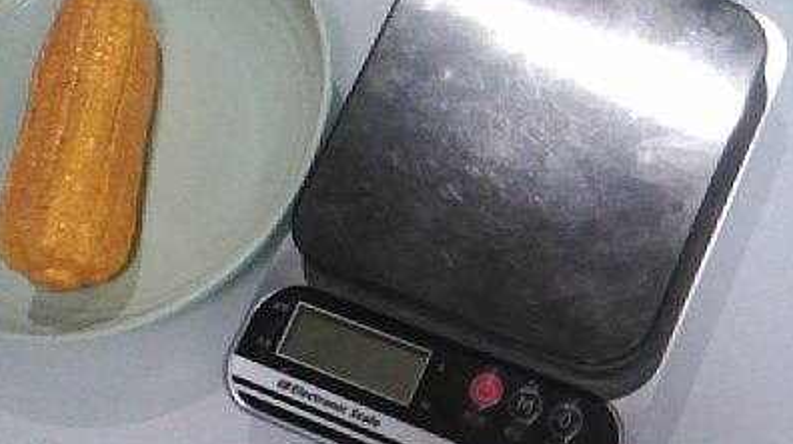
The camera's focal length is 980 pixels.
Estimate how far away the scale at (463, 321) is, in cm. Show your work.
Real size ≈ 14.2 cm
Edges: (327, 140), (692, 290)
Apparent size = √((692 − 327)² + (290 − 140)²) = 395 px
Depth = focal length × real size ÷ apparent size = 980 × 14.2 ÷ 395 = 35.2 cm
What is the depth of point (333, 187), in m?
0.36
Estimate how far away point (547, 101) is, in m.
0.35
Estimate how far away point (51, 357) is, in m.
0.40
